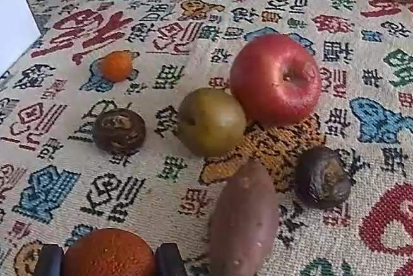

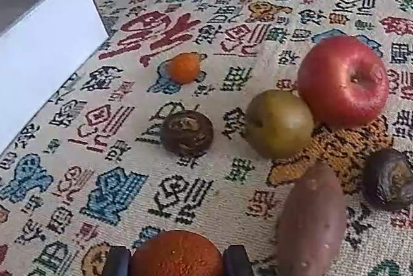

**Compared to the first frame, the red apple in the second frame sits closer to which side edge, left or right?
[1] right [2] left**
1

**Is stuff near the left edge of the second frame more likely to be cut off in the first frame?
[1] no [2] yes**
2

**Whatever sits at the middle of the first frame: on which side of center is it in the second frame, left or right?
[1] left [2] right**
2

